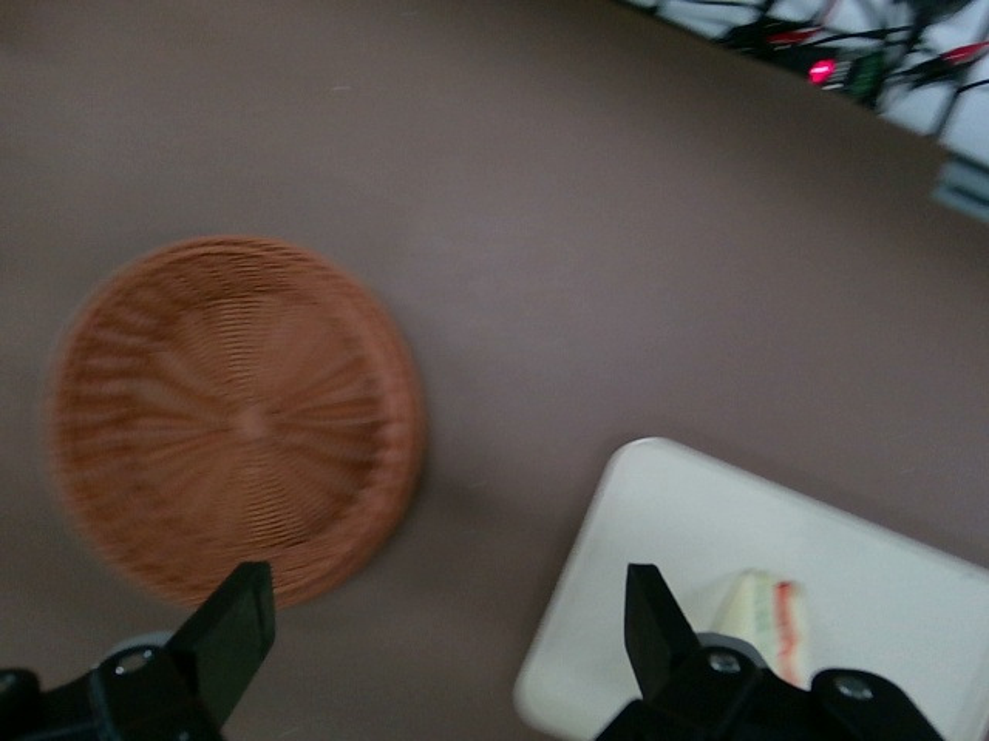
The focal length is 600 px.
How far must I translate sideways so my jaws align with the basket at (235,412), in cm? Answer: left 20.8
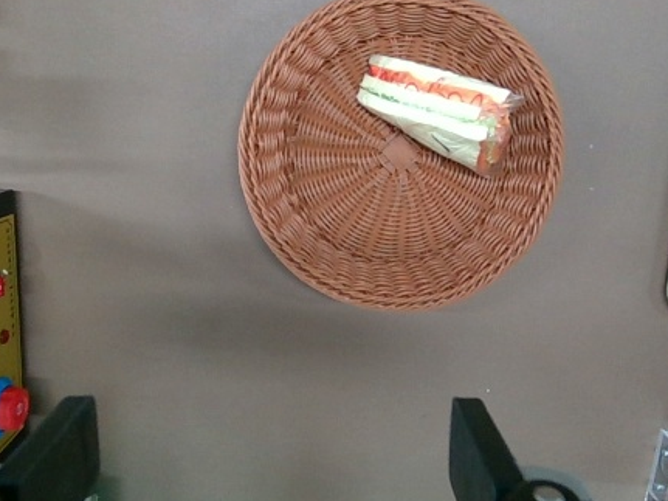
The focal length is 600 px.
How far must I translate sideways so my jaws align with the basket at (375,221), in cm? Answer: right 6.6
